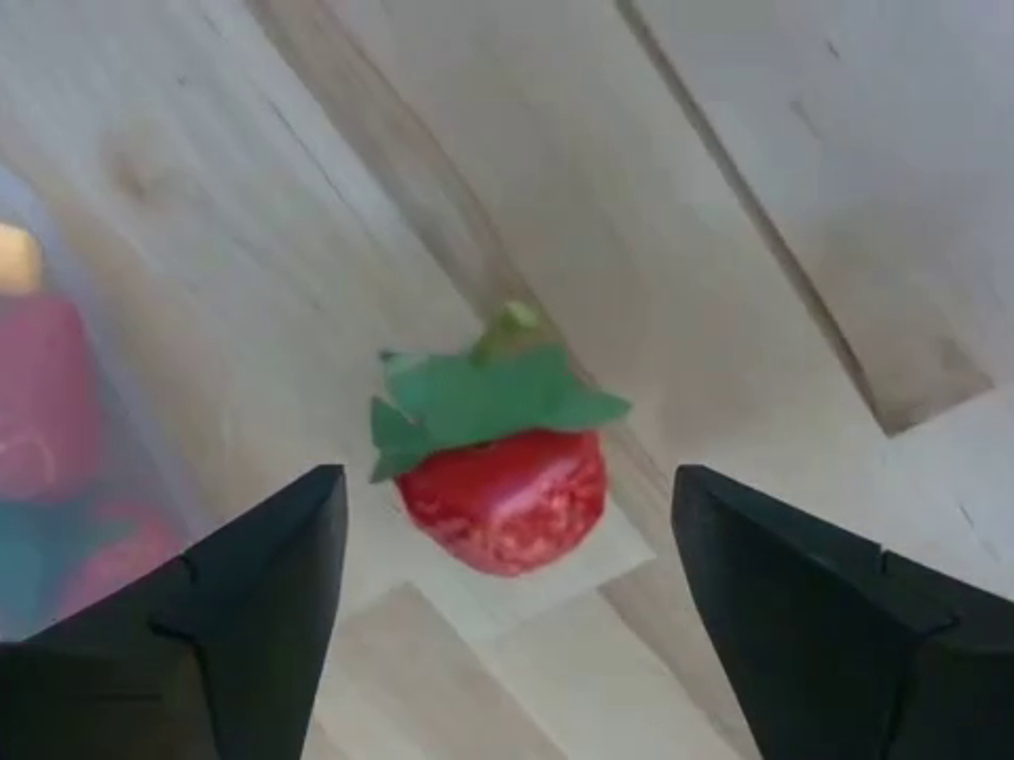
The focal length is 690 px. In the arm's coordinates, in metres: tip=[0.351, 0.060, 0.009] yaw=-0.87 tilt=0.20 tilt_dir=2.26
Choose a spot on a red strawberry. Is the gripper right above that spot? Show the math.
Red strawberry: at (499, 503)
Going straight down, the gripper lands at: (533, 495)
Gap right in the picture ≈ -0.003 m
Gap up in the picture ≈ 0.005 m
Picture right, in the arm's axes = (cos(yaw), sin(yaw)) = (cos(-0.87), sin(-0.87)) = (0.645, -0.764)
Picture up, in the arm's axes = (-sin(yaw), cos(yaw)) = (0.764, 0.645)
Move = gap right × picture right + gap up × picture up = -0.003 × (0.645, -0.764) + 0.005 × (0.764, 0.645) = (0.002, 0.006) m
Goal = tip + move = (0.351, 0.060) + (0.002, 0.006) = (0.353, 0.066) m
Distance to move = √(0.002² + 0.006²) = 0.006 m
Lined up (within 0.02 m)? 0.006 < 0.02, so yes
